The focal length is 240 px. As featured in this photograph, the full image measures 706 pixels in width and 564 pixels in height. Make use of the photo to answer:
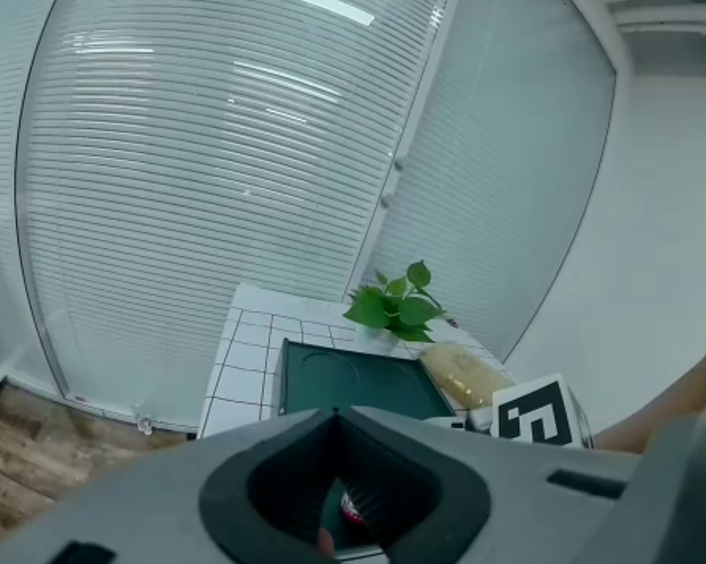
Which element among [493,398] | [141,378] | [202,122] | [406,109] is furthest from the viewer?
[141,378]

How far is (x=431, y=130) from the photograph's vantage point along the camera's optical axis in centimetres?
62.4

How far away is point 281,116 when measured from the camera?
0.503m

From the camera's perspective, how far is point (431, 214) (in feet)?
2.394

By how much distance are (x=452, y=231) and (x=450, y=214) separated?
0.061m

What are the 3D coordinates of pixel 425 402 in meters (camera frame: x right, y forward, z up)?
(0.112, 0.330, -0.179)

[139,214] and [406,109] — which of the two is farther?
[406,109]

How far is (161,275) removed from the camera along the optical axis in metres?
0.551

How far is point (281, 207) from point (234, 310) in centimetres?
28.9

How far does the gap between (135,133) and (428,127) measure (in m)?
0.786

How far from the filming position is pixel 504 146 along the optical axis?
703 mm

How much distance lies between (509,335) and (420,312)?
1.032 meters

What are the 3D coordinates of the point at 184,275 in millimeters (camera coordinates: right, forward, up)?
(-469, 570, 22)

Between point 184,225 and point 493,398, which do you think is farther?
point 184,225

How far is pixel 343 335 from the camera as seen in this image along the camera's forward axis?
21.67 inches

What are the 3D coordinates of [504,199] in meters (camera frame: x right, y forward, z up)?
(0.557, 0.787, 0.302)

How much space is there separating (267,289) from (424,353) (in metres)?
0.437

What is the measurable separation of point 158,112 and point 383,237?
694 mm

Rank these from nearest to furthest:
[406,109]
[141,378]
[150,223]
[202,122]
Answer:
[202,122] < [150,223] < [406,109] < [141,378]

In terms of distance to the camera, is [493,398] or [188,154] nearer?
[493,398]

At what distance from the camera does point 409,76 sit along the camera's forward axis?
54.3 centimetres

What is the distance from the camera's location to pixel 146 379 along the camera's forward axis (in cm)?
63.8

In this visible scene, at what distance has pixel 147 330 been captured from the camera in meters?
0.588
